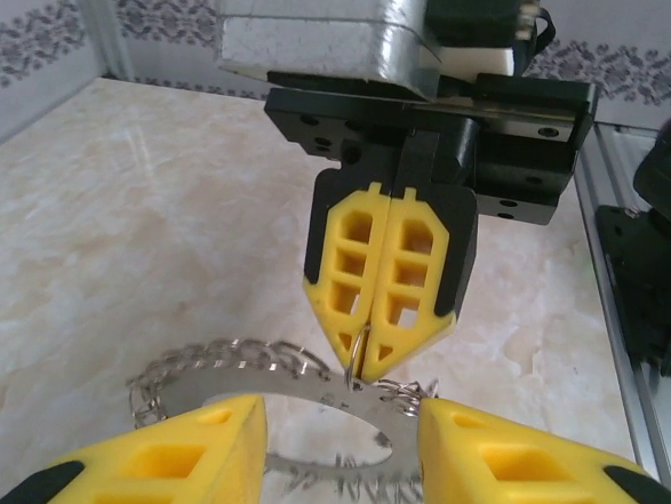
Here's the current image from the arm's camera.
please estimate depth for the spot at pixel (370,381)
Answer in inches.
5.8
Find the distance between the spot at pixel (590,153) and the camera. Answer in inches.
22.9
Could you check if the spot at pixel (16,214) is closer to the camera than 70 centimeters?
Yes.
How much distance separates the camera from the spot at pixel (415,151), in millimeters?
134
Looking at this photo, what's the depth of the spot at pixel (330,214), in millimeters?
146
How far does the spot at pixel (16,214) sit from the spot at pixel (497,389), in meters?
0.499
